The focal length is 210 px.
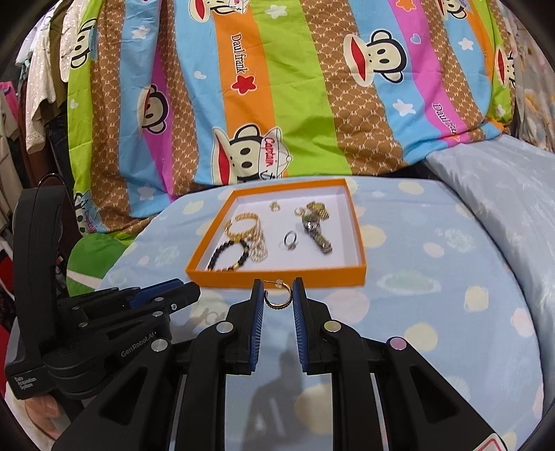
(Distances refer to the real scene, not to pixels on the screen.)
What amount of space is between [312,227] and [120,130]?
0.60 meters

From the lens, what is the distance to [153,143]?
1.939 ft

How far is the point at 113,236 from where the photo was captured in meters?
0.53

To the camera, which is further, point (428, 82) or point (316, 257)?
point (428, 82)

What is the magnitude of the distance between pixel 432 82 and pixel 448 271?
23.51 inches

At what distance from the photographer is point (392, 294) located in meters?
0.20

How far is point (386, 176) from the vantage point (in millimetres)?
455

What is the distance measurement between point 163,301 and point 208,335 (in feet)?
0.26

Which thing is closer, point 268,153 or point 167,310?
point 167,310

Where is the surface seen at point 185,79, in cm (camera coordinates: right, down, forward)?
(-28.0, -46.1, 47.8)

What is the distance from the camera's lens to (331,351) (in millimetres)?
71

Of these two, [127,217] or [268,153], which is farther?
[127,217]

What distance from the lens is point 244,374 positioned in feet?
0.22

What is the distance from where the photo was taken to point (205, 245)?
29.3 centimetres

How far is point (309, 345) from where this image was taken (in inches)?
2.89

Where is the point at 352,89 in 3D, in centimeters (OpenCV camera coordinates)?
(19.8, -38.2, 45.5)

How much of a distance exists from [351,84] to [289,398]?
64.8cm
